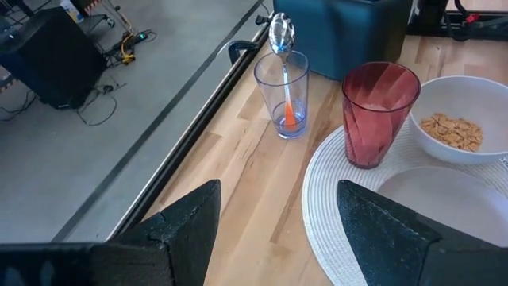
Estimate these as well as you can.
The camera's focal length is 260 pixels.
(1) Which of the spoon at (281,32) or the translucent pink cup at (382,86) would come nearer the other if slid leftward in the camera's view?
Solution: the translucent pink cup
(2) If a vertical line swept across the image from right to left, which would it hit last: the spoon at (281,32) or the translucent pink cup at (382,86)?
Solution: the spoon
